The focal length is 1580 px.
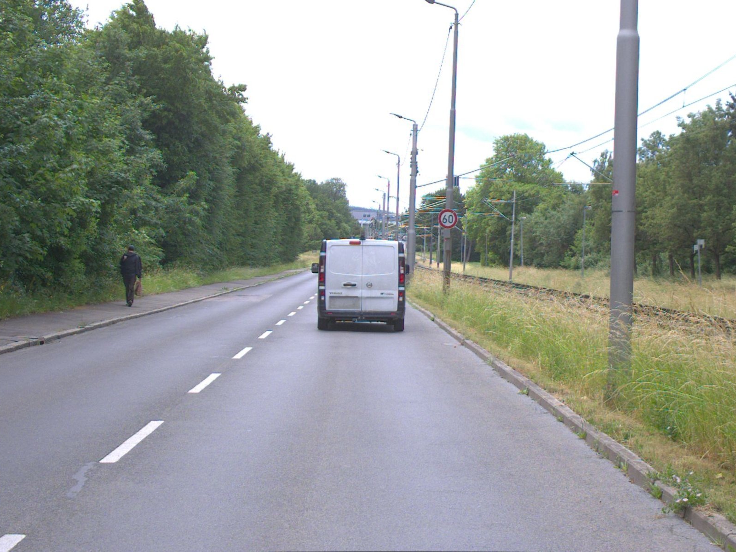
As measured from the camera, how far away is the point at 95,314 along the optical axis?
118 ft

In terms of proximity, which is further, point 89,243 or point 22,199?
point 89,243

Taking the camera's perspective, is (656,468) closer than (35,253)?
Yes

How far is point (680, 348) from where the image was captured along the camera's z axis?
35.9 ft

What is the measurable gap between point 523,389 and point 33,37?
19.2m

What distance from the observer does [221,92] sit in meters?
78.5

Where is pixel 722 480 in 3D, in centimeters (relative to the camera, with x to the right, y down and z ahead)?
(223, 128, 990)

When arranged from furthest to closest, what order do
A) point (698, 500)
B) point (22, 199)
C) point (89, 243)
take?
point (89, 243)
point (22, 199)
point (698, 500)

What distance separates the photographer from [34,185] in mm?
35348

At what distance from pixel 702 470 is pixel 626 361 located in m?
4.83

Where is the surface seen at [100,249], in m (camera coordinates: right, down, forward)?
(-7.12, -0.71, 42.01)

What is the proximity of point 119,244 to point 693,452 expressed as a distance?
33.1 meters

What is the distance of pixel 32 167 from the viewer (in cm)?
2929

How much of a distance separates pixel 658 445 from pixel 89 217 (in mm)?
28347

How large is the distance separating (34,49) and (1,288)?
687 cm

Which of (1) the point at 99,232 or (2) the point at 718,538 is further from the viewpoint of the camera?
(1) the point at 99,232

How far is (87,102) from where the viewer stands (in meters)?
37.1

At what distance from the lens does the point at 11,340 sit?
25.5 meters

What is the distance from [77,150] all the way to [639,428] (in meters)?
28.4

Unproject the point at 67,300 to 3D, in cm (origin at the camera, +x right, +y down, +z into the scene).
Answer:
(-708, 57, 3727)

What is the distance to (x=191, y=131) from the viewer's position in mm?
74866

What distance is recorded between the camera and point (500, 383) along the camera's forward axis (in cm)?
1892

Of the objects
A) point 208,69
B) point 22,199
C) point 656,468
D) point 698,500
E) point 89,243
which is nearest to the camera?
point 698,500
